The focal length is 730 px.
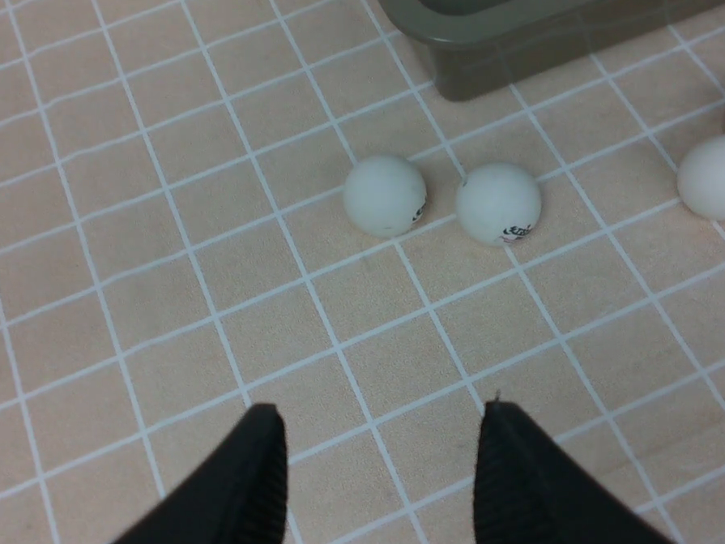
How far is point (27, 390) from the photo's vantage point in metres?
0.34

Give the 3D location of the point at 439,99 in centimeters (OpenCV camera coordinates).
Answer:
(4.2, -9.4, 39.8)

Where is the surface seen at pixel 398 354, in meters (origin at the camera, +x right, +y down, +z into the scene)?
(0.017, 0.039, 0.340)

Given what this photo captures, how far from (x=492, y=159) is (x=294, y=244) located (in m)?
0.11

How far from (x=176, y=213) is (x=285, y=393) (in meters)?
0.11

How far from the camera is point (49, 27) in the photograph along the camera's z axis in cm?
43.4

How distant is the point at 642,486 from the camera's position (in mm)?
310

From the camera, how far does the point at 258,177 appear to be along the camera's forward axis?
384 millimetres

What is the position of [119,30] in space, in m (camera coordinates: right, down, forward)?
(-0.142, -0.141, 0.430)

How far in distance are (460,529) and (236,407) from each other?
0.11 m

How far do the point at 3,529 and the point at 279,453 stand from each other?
268mm

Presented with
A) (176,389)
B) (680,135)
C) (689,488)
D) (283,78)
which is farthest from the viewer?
(283,78)

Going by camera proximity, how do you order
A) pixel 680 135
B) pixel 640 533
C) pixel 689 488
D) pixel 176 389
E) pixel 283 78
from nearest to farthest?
pixel 640 533 → pixel 689 488 → pixel 176 389 → pixel 680 135 → pixel 283 78

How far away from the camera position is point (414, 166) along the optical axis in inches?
13.65

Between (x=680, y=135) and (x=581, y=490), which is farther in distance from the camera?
(x=680, y=135)

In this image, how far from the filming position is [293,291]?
1.168 ft

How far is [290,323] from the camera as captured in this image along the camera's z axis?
0.35 meters

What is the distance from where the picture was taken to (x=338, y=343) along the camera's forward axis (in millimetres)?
344

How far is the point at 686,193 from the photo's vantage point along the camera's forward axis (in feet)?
1.13

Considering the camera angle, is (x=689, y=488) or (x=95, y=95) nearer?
(x=689, y=488)

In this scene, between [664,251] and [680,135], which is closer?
[664,251]

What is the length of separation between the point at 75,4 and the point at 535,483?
442mm

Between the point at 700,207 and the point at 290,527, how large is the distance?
23.5 cm
